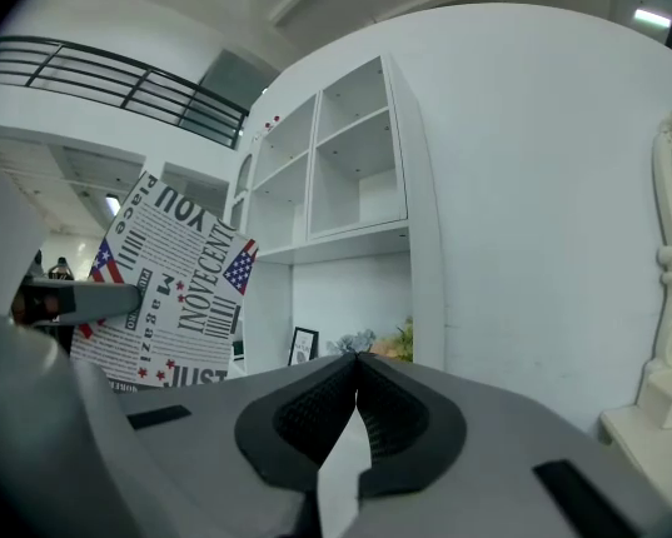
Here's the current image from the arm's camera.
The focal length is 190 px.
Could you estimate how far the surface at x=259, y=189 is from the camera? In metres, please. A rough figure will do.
0.80
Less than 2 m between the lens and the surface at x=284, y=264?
yes
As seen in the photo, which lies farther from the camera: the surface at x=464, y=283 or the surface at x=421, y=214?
surface at x=464, y=283
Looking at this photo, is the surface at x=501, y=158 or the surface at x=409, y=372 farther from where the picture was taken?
surface at x=501, y=158
